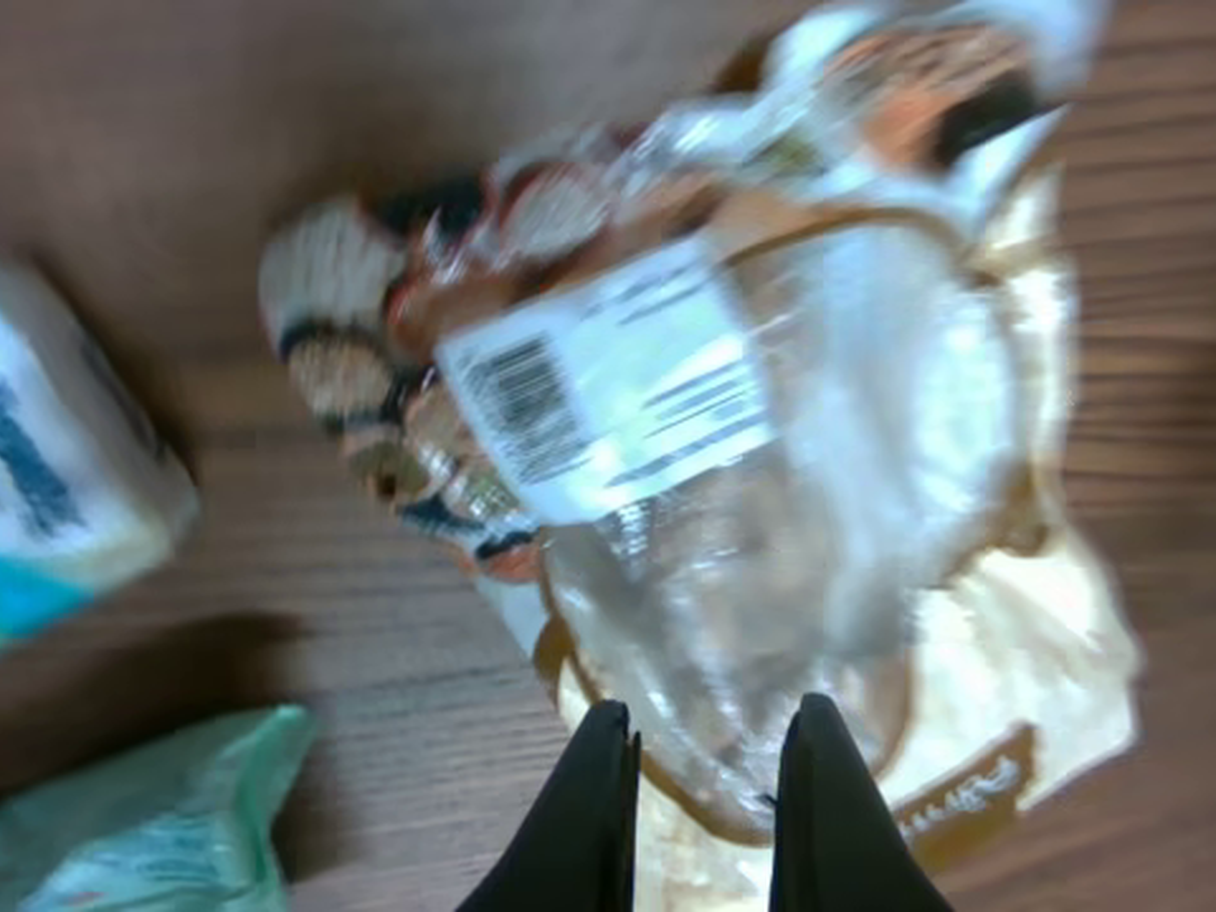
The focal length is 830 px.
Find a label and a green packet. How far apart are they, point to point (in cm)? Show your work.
Label: pixel (606, 383), depth: about 15.0 cm
Green packet: pixel (135, 837), depth: about 14.8 cm
Offset across the image: about 11.9 cm
Depth offset = 15.0 - 14.8 = 0.2 cm
Total distance = sqrt(offset across the image^2 + depth offset^2) = sqrt(11.9^2 + 0.2^2) = 11.9 cm
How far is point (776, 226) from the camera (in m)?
0.155
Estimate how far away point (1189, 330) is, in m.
0.206
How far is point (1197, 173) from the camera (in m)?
0.191
